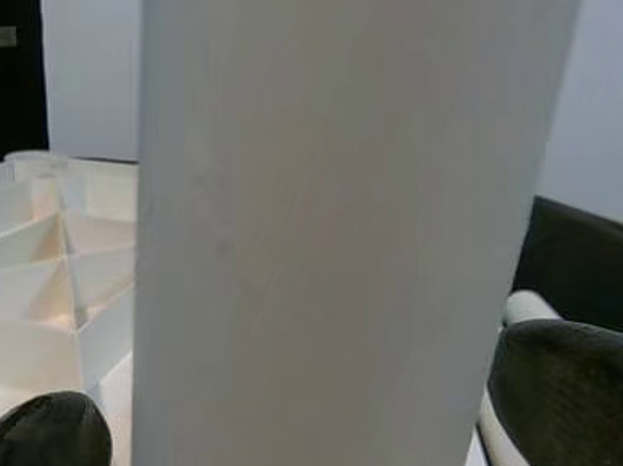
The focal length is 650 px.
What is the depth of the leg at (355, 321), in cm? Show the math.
Real size ≈ 3.4 cm
Edge pixels: (134, 316), (499, 325)
Size in the image = sqrt((499 - 134)^2 + (325 - 316)^2) = 365 px
Distance = focal length * real size / size in the image = 650 * 3.4 / 365 = 6.1 cm
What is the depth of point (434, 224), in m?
0.05
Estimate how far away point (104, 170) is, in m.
0.50
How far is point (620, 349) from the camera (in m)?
0.08
